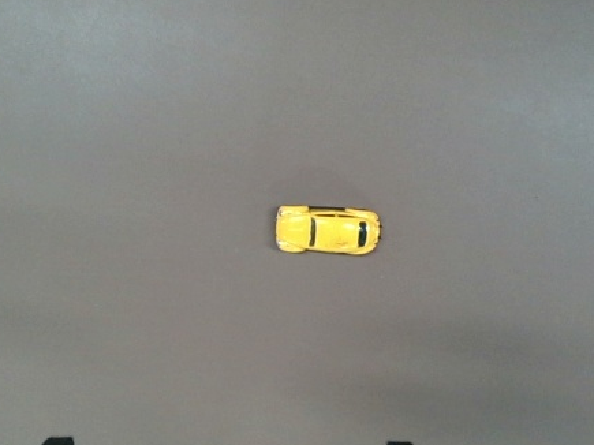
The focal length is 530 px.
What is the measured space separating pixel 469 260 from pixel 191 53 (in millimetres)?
357

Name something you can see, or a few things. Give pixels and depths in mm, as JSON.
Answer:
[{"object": "car", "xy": [328, 228], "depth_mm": 527}]

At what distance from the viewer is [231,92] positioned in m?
0.545

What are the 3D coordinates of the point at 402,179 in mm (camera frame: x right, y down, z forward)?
(108, -44, 557)

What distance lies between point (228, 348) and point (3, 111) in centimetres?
34.9

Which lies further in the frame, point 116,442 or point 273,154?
point 116,442

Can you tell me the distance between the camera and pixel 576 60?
541 mm

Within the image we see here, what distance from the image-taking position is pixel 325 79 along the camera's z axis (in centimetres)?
54.4

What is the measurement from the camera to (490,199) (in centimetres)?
55.9

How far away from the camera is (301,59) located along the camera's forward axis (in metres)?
0.541

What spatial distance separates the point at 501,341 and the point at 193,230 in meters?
0.357

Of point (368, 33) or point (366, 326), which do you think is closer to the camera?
point (368, 33)

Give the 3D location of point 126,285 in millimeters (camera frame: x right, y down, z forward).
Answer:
(-189, 70, 571)

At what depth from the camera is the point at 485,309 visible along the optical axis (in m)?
0.574

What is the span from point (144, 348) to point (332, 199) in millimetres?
268

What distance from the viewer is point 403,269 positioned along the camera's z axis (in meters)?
0.569

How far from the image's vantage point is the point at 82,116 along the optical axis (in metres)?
0.547
